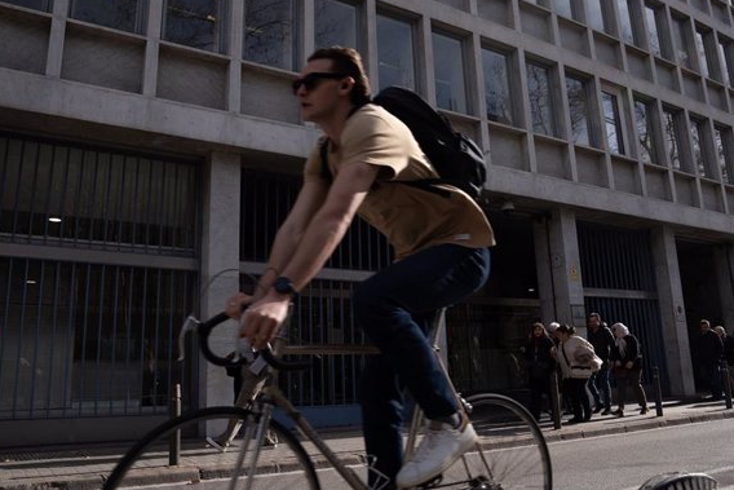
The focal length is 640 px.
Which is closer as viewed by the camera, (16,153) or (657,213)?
(16,153)

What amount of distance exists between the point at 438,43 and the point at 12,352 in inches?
416

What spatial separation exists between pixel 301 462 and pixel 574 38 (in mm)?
17136

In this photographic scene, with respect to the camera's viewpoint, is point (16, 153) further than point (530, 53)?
No

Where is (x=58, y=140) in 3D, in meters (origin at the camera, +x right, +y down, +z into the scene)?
(-4.84, -1.64, 10.05)

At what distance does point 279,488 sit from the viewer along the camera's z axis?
209 centimetres

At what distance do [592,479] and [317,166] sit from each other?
4200 millimetres

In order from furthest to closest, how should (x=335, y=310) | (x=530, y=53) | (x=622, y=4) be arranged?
(x=622, y=4) > (x=530, y=53) > (x=335, y=310)

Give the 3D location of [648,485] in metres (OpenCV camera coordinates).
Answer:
(1.93, 1.65, 4.45)

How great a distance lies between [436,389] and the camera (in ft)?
7.75

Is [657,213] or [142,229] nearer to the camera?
[142,229]

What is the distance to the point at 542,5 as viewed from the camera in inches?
650

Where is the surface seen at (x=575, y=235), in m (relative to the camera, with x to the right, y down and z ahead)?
(5.07, -0.22, 15.68)

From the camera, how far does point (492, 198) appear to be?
14337mm

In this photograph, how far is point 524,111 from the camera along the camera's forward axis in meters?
15.1

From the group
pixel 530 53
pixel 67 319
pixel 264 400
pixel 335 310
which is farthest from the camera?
pixel 530 53

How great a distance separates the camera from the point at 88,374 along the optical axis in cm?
965

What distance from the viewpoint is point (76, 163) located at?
1019cm

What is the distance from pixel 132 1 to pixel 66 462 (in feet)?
24.7

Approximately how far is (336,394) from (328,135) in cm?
947

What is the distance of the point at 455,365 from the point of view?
16.1 m

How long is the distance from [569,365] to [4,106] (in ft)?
32.3

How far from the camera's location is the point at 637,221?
17086 mm
